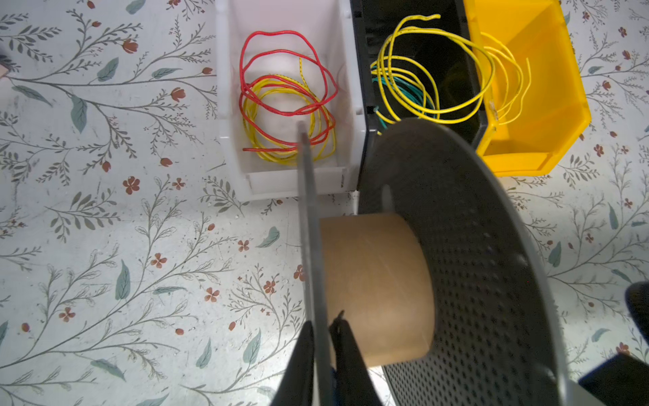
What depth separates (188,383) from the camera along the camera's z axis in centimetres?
21.9

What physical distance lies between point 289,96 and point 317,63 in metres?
0.047

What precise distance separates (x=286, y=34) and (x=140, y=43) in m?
0.171

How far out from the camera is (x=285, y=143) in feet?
0.686

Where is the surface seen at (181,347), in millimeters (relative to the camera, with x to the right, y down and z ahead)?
(-140, 132, 223)

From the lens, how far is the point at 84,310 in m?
0.216

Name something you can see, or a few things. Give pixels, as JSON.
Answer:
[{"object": "upright spool", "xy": [372, 281]}]

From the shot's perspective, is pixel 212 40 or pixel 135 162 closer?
pixel 135 162

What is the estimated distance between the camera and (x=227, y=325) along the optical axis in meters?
0.231

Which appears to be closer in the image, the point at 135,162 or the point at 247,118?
the point at 247,118

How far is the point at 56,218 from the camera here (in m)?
0.223

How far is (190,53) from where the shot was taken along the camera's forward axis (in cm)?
26.6

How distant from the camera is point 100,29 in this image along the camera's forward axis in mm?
255

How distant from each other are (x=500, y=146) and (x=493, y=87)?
80mm

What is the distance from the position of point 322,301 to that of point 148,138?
0.276 m

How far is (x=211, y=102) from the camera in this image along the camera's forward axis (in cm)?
26.1

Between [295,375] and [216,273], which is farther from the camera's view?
[216,273]

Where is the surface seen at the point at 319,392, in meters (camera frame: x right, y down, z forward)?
(-0.001, 0.049, 0.063)
